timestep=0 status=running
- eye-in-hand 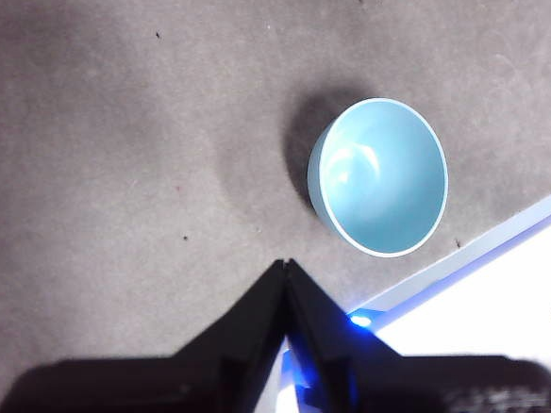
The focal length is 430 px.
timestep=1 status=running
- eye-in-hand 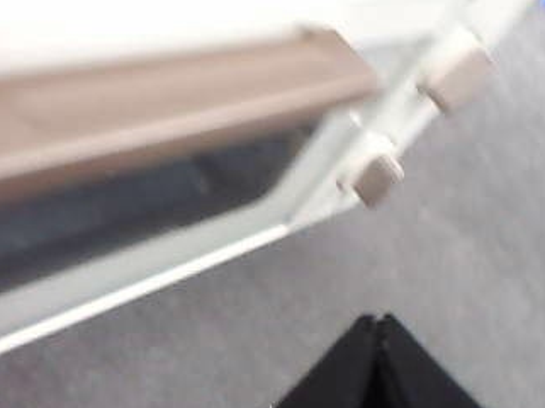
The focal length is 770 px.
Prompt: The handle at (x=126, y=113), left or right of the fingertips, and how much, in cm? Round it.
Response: left by 6

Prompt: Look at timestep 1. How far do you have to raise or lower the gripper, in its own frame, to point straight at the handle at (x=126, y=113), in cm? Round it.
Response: up by 2

